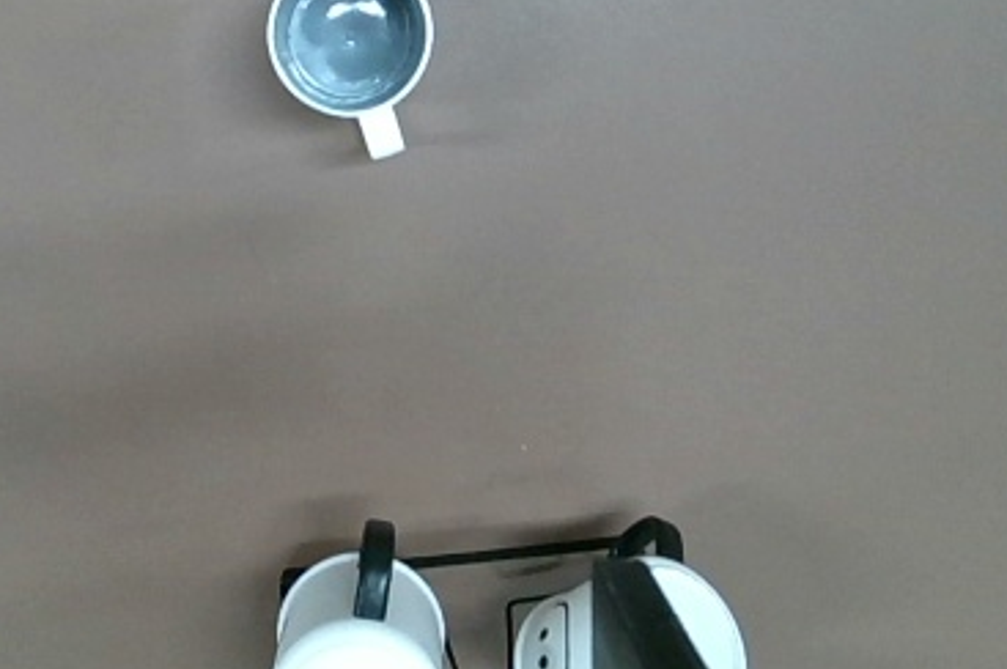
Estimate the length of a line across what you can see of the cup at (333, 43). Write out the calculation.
Physical size ≈ 8.8 cm
Endpoints: (269, 24), (424, 70)
Size in the image = sqrt((424 - 269)^2 + (70 - 24)^2) = 162 px
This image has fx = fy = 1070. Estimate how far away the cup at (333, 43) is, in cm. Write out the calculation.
Depth = focal length * physical size / size in the image = 1070 * 8.8 / 162 = 58.1 cm
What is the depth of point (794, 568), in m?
0.66
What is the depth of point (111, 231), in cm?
63.8
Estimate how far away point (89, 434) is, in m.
0.66
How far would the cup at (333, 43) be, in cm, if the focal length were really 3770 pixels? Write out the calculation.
Depth = focal length * physical size / size in the image = 3770 * 8.8 / 162 = 204.8 cm
